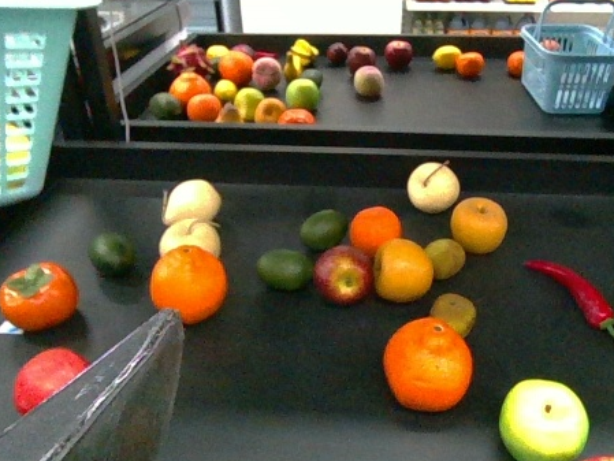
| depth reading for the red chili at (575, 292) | 73.5 centimetres |
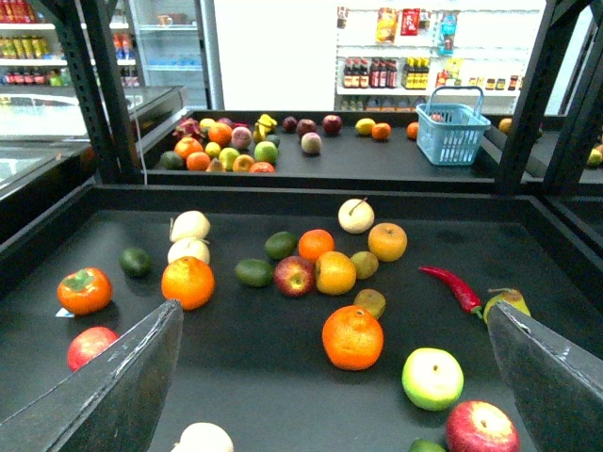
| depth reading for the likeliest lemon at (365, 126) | 181.6 centimetres |
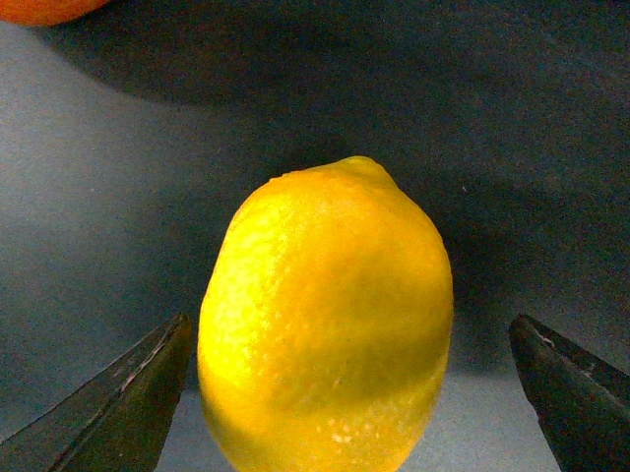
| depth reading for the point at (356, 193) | 7.8 centimetres |
